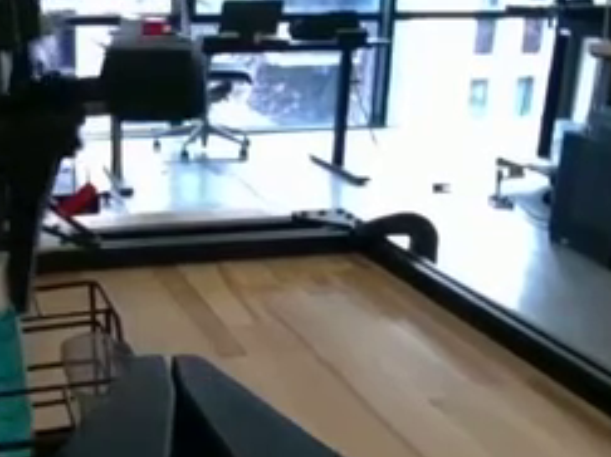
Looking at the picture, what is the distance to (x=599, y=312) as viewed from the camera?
3003mm

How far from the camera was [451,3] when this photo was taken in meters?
4.984

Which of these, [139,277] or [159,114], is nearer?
[159,114]

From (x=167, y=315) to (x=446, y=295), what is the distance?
229mm

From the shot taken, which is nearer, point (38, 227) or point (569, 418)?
point (38, 227)

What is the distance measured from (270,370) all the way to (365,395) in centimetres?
6.6

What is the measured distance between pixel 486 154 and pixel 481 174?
1.027ft

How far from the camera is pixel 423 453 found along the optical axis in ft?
1.573

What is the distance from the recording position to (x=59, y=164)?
30.2cm

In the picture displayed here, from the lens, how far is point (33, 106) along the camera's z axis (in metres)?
0.296

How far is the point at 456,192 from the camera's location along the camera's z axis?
4328 mm

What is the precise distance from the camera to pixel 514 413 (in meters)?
0.540

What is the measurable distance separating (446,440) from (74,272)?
1.205 ft

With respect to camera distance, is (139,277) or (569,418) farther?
(139,277)

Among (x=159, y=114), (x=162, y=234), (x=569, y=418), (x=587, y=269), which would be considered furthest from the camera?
(x=587, y=269)

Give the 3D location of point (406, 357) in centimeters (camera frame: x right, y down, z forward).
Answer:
(6.7, 9.1, 60.5)

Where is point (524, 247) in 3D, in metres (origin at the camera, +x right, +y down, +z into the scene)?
(0.850, 0.081, 3.603)

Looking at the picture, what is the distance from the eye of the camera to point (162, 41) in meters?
0.297

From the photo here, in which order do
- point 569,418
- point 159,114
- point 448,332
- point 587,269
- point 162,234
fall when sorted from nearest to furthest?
point 159,114
point 569,418
point 448,332
point 162,234
point 587,269

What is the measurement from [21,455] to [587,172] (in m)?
3.493

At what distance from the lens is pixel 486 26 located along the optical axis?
4.921 meters

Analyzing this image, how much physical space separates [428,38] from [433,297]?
4336 millimetres

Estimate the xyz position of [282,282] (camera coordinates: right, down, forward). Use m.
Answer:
(-0.022, 0.047, 0.732)
